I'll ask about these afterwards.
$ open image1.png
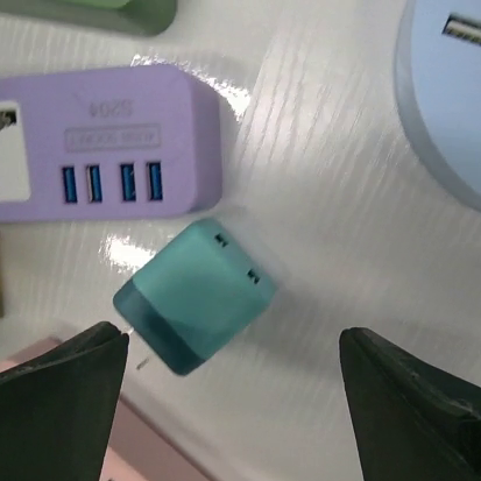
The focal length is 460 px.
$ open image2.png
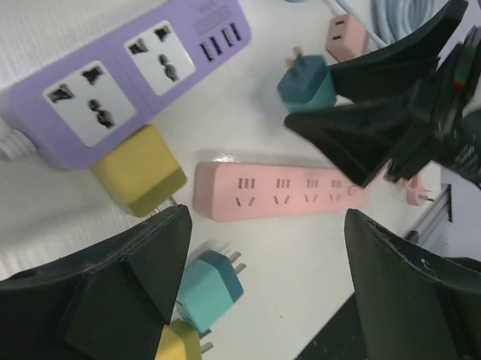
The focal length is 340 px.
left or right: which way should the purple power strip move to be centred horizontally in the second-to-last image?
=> right
